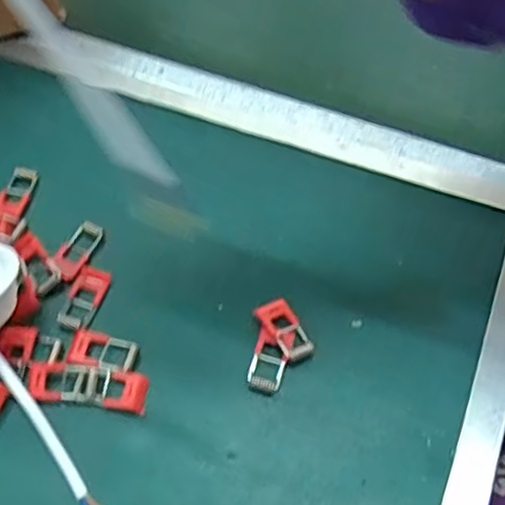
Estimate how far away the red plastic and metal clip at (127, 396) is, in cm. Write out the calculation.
Edge pixels: (99, 401), (145, 410)
Real size: about 2.4 cm
Apparent size = sqrt((145 - 99)^2 + (410 - 401)^2) = 47 px
Focal length: about 670 px
Depth = focal length * real size / apparent size = 670 * 2.4 / 47 = 34.2 cm
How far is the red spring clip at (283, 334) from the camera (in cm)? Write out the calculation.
Edge pixels: (267, 302), (301, 360)
Real size: about 3.6 cm
Apparent size = sqrt((301 - 267)^2 + (360 - 302)^2) = 67 px
Depth = focal length * real size / apparent size = 670 * 3.6 / 67 = 36.0 cm
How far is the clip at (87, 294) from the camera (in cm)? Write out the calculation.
Edge pixels: (98, 269), (68, 329)
Real size: about 3.7 cm
Apparent size = sqrt((98 - 68)^2 + (329 - 269)^2) = 67 px
Depth = focal length * real size / apparent size = 670 * 3.7 / 67 = 37.0 cm
